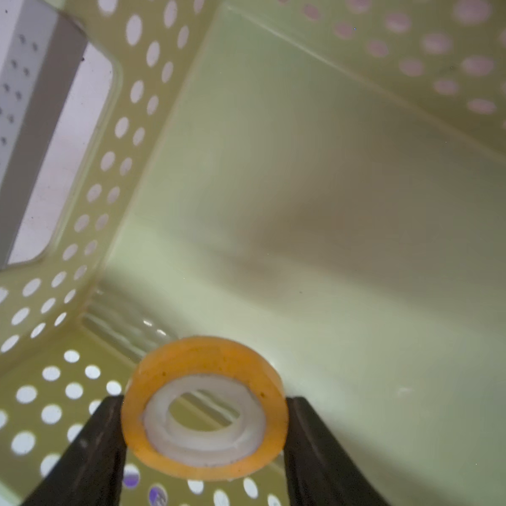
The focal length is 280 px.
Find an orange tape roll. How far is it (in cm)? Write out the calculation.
Pixel: (213, 364)
Endpoints: (122, 408), (287, 408)
Span in the image = 287 − 122 = 165 px
Real span ≈ 5.0 cm
Distance = focal length × real span / span in the image = 280 × 5.0 / 165 = 8.5 cm
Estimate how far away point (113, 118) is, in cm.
12.3
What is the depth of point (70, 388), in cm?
15.3
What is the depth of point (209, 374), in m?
0.083
